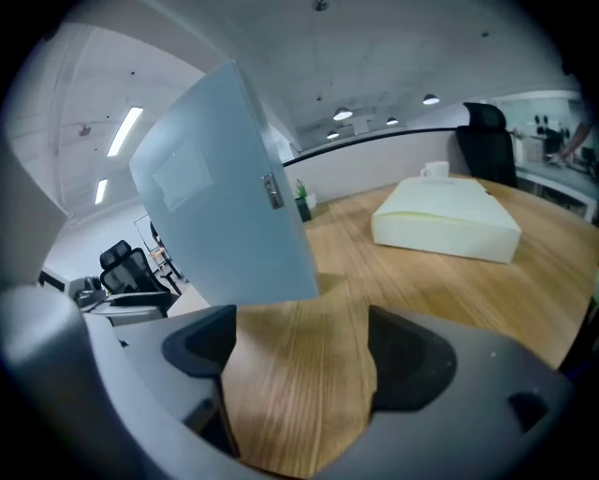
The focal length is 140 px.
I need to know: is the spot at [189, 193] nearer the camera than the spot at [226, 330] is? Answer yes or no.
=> no
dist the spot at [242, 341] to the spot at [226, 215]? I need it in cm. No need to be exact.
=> 17
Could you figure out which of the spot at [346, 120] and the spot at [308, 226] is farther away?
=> spot at [346, 120]
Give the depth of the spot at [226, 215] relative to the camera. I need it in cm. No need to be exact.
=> 15
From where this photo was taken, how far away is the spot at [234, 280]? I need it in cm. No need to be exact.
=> 20
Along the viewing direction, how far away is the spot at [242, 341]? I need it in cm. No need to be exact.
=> 16
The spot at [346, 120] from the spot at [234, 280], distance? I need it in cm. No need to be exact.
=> 669
